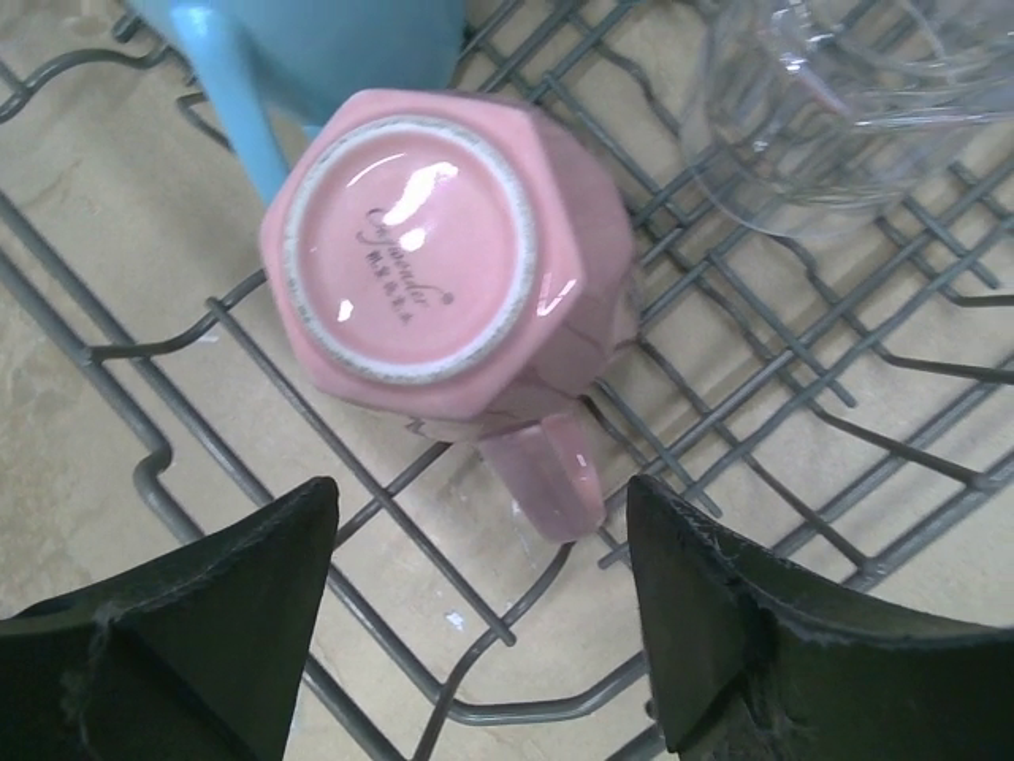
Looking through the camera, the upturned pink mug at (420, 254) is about 109 mm away.
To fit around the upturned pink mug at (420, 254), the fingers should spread 75 mm.
